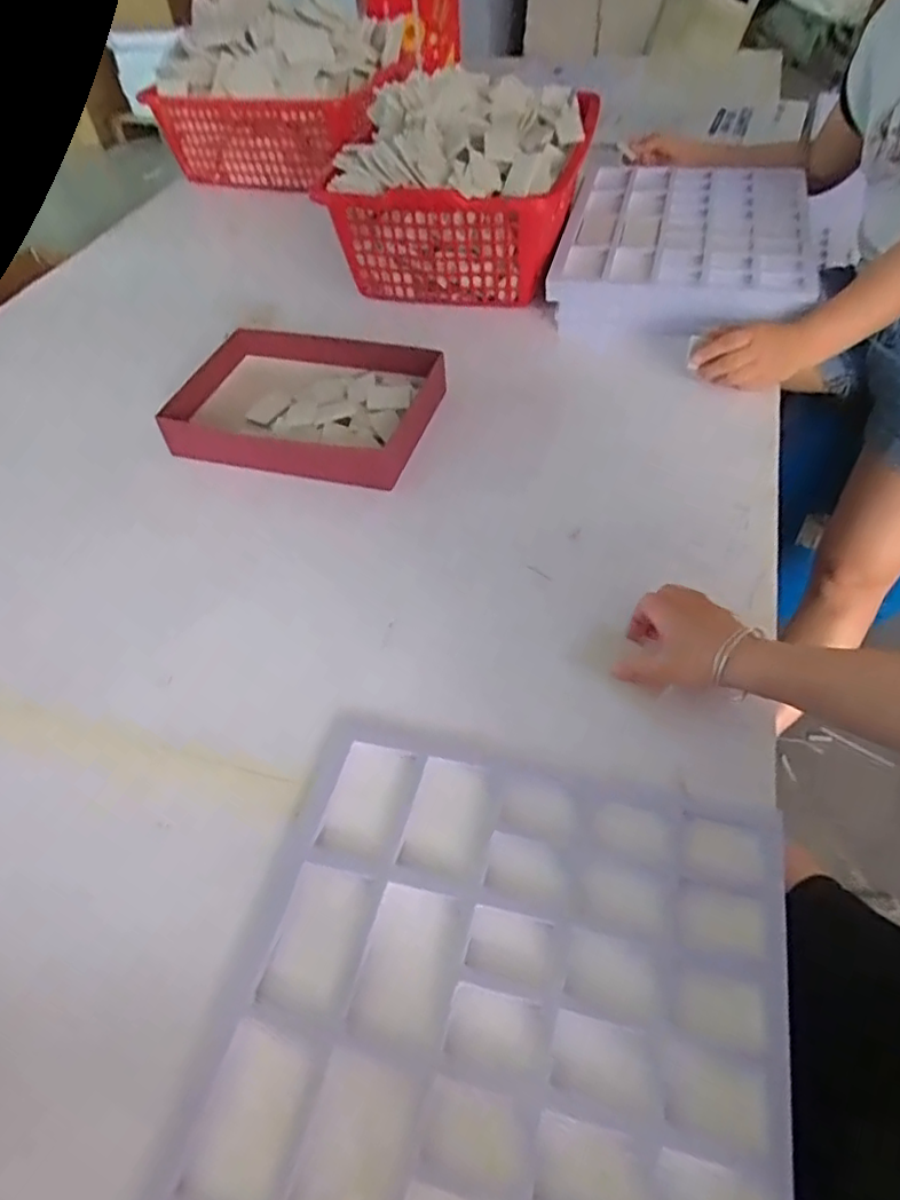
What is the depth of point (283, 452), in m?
0.856
